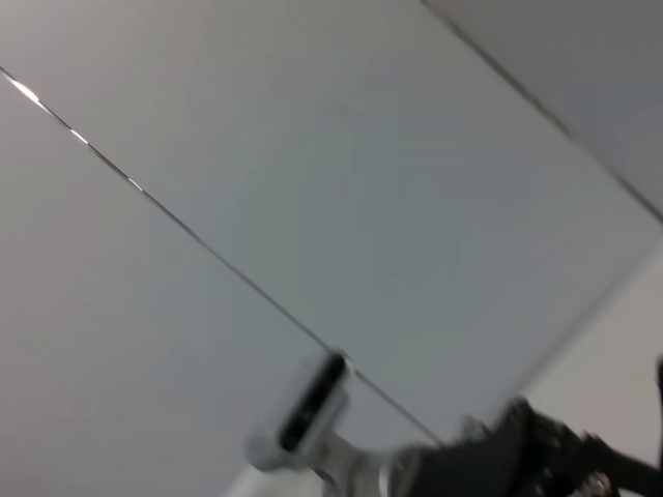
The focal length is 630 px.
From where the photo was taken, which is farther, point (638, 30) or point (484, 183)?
point (484, 183)

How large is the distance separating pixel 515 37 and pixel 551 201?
0.20m

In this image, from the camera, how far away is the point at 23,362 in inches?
28.33

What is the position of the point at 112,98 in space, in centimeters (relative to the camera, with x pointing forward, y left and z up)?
(71.9, 25.7, 17.2)

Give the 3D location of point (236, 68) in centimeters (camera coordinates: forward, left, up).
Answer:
(73.6, 11.9, 21.2)

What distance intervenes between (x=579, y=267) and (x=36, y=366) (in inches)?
26.24

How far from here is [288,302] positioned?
0.76m

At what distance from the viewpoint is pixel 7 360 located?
717 mm

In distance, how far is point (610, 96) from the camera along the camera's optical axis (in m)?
0.73

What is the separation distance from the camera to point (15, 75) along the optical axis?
2.317 feet

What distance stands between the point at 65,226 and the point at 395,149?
394 millimetres

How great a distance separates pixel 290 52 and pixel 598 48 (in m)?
0.34

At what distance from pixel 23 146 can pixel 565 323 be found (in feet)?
2.24

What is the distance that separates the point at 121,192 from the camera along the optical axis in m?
0.72

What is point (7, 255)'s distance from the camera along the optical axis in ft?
2.34

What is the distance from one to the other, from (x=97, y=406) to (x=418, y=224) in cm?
43.5

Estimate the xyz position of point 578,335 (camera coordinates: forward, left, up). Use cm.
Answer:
(75.1, -28.5, -10.3)

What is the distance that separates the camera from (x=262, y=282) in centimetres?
75.2

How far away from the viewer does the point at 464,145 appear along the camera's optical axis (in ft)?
2.56
